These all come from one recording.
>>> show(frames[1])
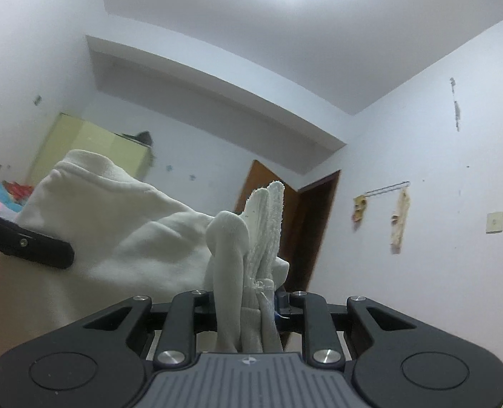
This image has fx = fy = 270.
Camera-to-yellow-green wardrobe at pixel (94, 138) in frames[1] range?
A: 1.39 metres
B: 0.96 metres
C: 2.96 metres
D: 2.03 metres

D

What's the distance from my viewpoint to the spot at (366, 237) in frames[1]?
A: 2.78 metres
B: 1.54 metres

B

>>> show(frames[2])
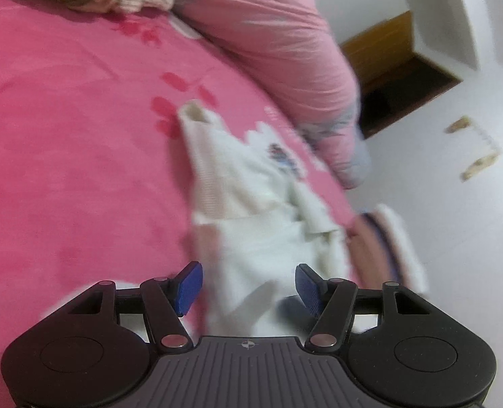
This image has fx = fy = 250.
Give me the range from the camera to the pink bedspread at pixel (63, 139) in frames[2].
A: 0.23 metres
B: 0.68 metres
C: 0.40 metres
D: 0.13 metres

D

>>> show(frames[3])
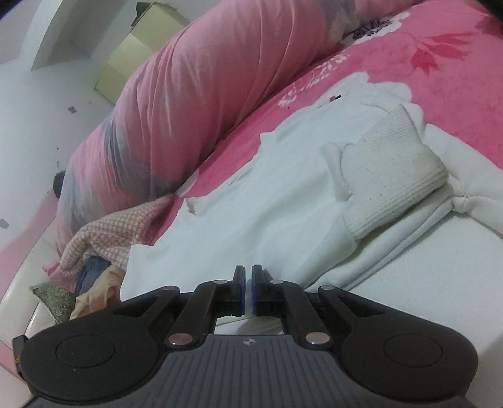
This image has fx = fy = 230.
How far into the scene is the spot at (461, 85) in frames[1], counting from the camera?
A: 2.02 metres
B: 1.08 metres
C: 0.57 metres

B

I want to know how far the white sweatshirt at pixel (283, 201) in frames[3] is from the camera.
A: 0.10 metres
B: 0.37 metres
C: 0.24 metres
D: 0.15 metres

D

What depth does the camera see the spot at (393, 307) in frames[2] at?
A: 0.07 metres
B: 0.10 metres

A

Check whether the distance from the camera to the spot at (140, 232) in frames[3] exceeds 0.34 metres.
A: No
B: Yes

B

